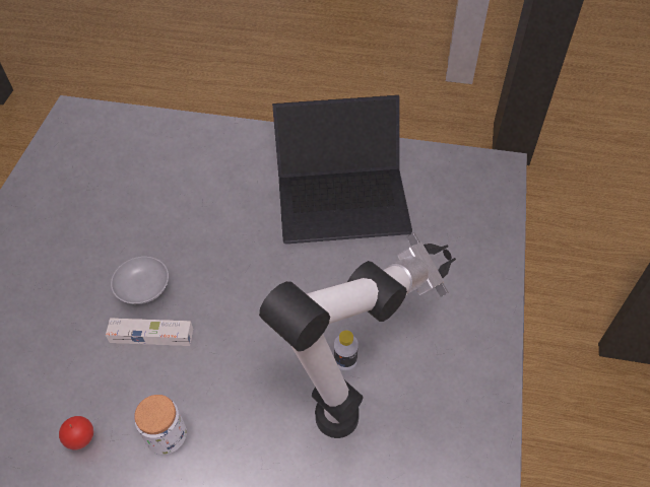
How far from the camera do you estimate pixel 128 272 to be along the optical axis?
1639mm

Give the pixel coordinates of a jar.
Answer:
(159,424)

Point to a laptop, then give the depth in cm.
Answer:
[340,169], 182.4 cm

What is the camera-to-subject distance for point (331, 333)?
1547mm

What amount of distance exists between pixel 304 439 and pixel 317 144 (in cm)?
77.0

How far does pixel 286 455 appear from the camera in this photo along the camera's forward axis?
1.378 m

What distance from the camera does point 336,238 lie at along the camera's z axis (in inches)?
66.96

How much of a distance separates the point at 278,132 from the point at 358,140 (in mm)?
209

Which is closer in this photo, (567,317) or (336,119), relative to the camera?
(336,119)

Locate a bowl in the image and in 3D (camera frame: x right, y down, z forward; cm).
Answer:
(139, 280), at (-44.5, 8.9, 163.5)

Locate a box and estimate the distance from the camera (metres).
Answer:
(149,332), 1.510 metres

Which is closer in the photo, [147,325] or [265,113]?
[147,325]

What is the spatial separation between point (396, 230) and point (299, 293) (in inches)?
30.83

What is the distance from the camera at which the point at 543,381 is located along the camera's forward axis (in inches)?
84.38

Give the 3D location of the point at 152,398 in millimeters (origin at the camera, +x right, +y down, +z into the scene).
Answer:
(-337, 303, 1331)

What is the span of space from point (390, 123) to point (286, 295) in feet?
3.076

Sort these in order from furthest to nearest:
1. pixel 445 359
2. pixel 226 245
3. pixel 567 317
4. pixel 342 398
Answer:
pixel 567 317
pixel 226 245
pixel 445 359
pixel 342 398

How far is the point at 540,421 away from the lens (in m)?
2.065

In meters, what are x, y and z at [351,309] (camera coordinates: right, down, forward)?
(0.041, 0.101, 1.031)

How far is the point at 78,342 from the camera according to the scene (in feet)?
5.052

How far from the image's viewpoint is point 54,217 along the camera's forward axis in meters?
1.762
